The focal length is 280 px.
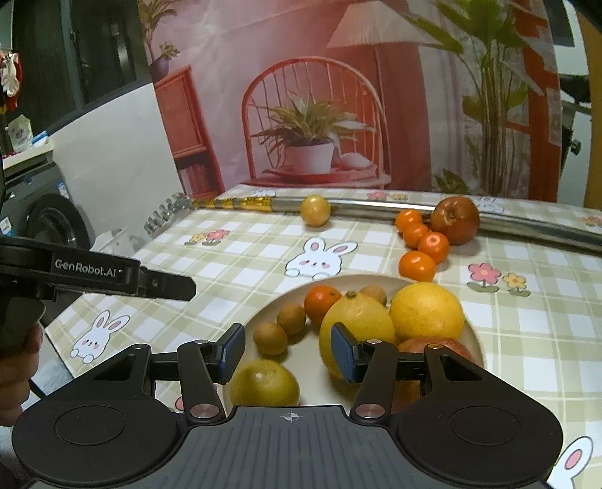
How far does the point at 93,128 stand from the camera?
1.093 m

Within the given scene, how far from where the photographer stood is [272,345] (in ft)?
0.718

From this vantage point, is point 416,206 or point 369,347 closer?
point 369,347

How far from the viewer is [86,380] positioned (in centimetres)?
5.8

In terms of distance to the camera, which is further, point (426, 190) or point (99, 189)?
point (99, 189)

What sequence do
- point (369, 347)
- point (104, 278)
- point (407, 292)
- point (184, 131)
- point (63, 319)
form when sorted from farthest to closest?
point (184, 131), point (63, 319), point (407, 292), point (104, 278), point (369, 347)

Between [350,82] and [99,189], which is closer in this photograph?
[350,82]

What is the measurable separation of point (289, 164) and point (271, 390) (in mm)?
744

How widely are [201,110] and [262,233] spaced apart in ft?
1.985

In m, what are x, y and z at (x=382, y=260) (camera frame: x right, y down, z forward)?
(0.113, -0.004, 0.328)

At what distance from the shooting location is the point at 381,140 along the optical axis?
65.3 centimetres

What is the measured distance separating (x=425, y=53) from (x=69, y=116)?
1.702 m

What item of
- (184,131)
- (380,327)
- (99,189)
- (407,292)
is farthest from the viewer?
(99,189)

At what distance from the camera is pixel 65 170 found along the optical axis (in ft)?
3.704

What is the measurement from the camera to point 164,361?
85 millimetres

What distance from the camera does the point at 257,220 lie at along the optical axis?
1.643ft

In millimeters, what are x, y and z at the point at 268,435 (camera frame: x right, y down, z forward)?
(-4, 35, 50)

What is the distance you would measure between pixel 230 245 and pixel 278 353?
250mm

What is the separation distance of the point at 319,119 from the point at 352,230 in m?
0.435

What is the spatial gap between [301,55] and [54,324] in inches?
31.81

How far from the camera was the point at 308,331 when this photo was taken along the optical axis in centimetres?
24.8

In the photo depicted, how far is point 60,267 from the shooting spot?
0.105 meters

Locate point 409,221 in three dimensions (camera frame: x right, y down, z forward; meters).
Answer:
(0.159, -0.056, 0.347)
